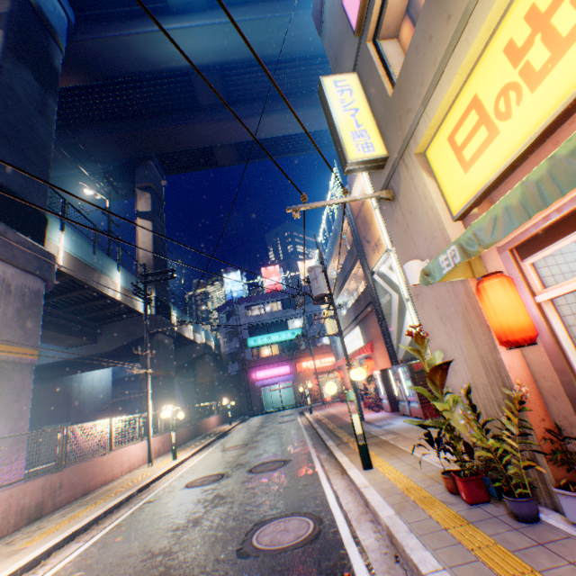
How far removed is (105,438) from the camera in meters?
11.3

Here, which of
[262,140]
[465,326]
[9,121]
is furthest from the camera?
[262,140]

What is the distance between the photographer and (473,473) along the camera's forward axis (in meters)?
4.25

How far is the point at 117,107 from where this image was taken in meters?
23.4

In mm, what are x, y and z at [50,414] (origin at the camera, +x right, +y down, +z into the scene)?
(-18386, 9803, 22328)

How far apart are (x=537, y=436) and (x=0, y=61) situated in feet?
65.4

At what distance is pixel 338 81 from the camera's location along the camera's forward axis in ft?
21.8

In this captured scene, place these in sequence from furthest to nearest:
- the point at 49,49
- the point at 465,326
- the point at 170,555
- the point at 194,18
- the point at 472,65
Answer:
the point at 194,18, the point at 49,49, the point at 170,555, the point at 465,326, the point at 472,65

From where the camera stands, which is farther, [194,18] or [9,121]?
[194,18]

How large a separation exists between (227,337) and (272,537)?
3882 cm

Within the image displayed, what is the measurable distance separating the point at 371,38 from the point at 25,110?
47.8 feet

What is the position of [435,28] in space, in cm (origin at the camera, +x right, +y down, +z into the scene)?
(204, -361, 400)

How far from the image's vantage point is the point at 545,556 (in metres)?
2.80

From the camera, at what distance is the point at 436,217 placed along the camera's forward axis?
15.6 feet

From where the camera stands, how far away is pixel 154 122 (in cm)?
2430

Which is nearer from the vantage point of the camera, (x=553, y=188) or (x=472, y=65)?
(x=553, y=188)

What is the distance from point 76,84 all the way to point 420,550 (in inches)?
1130

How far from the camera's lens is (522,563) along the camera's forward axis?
2.75 meters

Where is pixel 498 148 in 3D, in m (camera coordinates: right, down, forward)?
(2.55, -1.69, 3.50)

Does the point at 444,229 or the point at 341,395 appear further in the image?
the point at 341,395

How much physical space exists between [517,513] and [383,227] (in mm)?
11218

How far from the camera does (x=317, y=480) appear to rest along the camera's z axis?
7074 mm

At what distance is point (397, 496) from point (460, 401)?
1.99 metres
